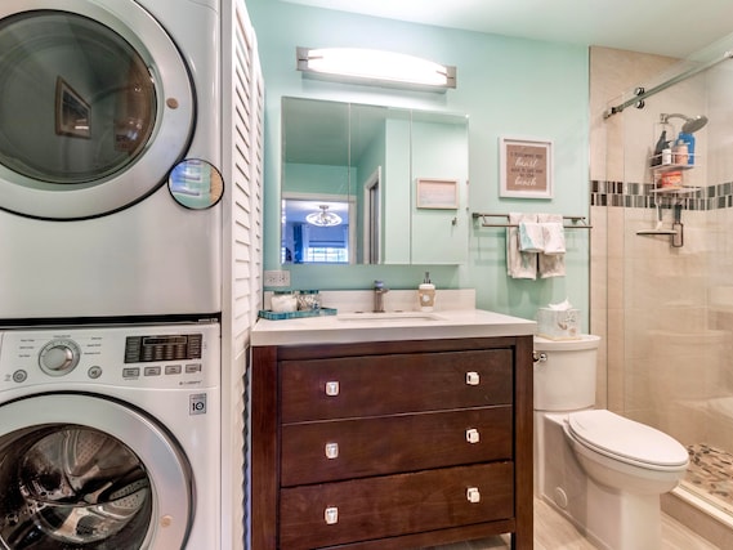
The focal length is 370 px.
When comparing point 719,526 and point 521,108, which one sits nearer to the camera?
point 719,526

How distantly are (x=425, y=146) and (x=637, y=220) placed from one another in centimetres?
133

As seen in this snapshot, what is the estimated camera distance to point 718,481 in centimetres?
173

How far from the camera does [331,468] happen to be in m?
1.26

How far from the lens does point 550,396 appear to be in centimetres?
175

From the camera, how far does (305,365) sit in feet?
4.08

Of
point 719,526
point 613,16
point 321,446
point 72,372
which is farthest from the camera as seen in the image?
point 613,16

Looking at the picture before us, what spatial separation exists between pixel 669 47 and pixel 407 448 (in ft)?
8.85

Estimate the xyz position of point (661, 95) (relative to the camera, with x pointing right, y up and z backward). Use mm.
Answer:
(1638, 992, -1955)

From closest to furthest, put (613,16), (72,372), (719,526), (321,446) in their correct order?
(72,372), (321,446), (719,526), (613,16)

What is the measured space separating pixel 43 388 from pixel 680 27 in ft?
10.3

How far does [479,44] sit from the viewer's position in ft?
6.55

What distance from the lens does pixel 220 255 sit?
1.02m

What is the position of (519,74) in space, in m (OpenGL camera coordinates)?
(0.87, 1.14, -2.04)

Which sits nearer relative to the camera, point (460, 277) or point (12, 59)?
point (12, 59)

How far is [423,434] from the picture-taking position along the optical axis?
1.32 m

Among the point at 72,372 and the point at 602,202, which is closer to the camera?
the point at 72,372

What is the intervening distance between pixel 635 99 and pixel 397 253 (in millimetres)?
1619

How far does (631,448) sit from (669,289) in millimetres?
1174

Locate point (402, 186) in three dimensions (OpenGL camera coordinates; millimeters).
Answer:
(191, 460, -1885)

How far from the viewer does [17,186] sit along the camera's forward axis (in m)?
0.92

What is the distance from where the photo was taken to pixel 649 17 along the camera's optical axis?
6.05 ft

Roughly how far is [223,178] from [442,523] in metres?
1.40
